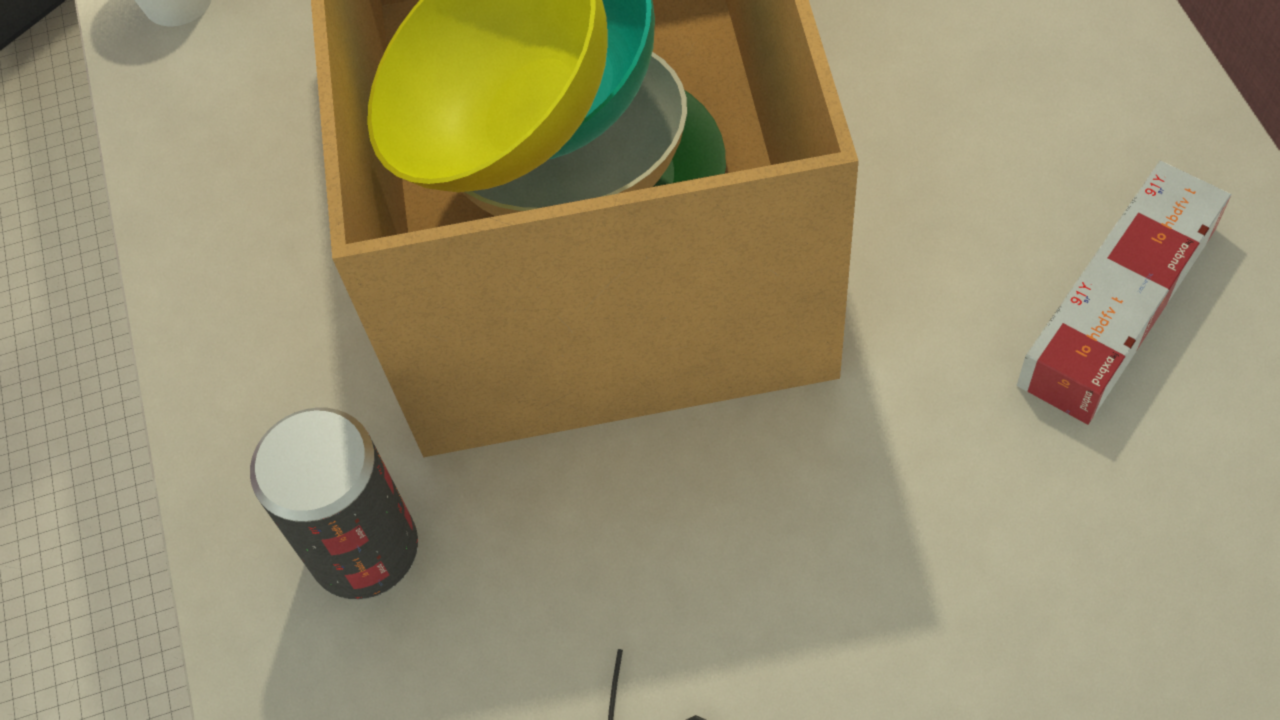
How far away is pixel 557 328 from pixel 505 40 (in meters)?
0.188

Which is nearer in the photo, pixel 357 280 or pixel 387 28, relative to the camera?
pixel 357 280

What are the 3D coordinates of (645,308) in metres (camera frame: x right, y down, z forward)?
(0.003, -0.028, 0.812)

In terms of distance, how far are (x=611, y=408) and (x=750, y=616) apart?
0.495ft

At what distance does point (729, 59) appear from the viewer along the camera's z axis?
3.438 feet

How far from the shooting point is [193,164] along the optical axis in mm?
1041

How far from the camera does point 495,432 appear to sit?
0.903 metres

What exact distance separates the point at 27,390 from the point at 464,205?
1.133 metres

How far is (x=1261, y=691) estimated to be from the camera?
0.806 metres

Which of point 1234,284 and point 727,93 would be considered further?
point 727,93

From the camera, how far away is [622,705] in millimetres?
829

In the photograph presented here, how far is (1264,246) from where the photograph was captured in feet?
3.096

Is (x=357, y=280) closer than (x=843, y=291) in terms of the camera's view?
Yes

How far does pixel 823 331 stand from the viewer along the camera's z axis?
0.866 metres

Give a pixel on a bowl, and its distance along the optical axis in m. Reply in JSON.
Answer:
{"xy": [484, 88], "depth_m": 0.885}

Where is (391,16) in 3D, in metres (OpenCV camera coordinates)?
(-0.181, -0.251, 1.092)

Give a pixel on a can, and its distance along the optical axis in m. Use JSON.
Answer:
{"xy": [335, 502], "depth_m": 0.768}

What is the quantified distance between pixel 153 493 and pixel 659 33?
1.048 m

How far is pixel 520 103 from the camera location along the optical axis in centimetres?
86.3
